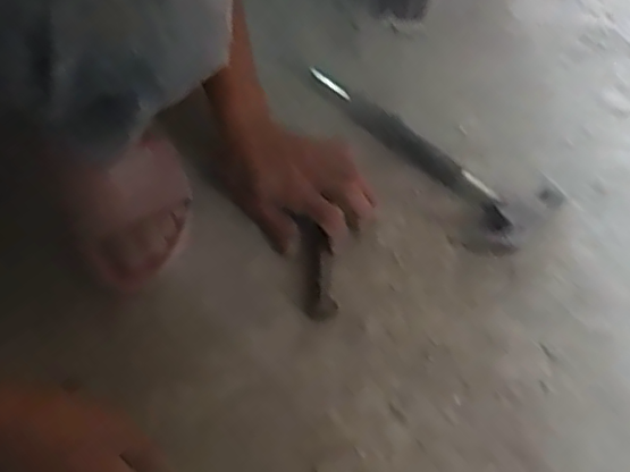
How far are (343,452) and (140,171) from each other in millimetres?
297

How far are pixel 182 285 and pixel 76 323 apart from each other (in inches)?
3.65

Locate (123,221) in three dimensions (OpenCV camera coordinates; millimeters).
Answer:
(-167, -12, 560)

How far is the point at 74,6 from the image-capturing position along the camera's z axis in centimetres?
23.9

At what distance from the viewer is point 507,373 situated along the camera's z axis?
0.536 meters

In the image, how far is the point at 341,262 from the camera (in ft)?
1.923

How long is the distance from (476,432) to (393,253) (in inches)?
6.71

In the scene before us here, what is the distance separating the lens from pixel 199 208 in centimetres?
60.0

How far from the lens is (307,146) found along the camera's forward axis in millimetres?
590

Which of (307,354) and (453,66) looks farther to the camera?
(453,66)

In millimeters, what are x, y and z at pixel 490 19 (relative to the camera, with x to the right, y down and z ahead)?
(211, -259, 769)

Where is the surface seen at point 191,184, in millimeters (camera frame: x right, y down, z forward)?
(-116, -48, 603)

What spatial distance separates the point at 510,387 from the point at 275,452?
0.199 metres

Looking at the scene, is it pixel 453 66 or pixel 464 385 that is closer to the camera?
pixel 464 385

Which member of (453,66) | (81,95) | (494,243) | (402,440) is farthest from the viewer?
(453,66)

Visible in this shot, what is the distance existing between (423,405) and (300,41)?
413 millimetres

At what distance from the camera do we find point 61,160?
1.849 ft

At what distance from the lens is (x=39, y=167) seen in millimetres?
564

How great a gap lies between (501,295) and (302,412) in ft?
0.668

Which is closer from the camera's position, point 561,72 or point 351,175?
point 351,175

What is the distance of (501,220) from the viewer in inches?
23.27

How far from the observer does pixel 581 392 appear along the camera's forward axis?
1.735 feet

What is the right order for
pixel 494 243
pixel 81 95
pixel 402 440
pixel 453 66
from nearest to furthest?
pixel 81 95
pixel 402 440
pixel 494 243
pixel 453 66
